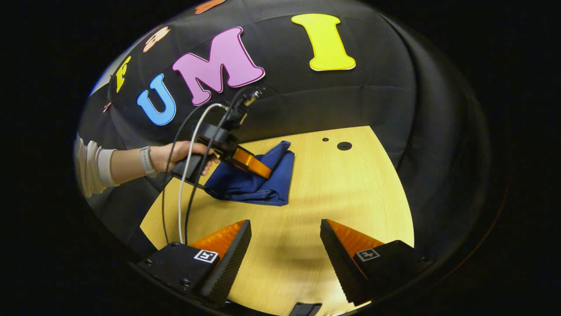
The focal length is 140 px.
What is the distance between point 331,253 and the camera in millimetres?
94

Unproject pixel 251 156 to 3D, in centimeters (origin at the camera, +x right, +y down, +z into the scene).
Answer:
(-7.9, -1.5, 35.9)

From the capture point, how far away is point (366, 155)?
1.317 feet

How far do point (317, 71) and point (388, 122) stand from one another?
0.390 m

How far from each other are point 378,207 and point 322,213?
14.1 centimetres

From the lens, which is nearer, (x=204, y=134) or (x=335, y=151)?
(x=204, y=134)

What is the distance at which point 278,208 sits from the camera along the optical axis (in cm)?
36.6

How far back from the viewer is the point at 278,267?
0.227 metres

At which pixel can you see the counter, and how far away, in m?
(351,184), 0.344 m

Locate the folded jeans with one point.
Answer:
(253,177)

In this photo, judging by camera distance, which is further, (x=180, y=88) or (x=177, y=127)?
(x=177, y=127)

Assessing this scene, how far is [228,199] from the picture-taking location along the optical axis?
0.450 meters

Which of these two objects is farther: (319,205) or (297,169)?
(297,169)

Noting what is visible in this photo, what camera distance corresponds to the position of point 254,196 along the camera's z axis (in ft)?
1.285

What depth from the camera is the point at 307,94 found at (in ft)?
1.520

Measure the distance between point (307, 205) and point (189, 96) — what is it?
72.4 cm

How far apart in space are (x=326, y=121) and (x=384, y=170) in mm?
332

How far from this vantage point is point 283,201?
14.44 inches

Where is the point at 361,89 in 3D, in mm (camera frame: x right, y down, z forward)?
(299, -305, 396)
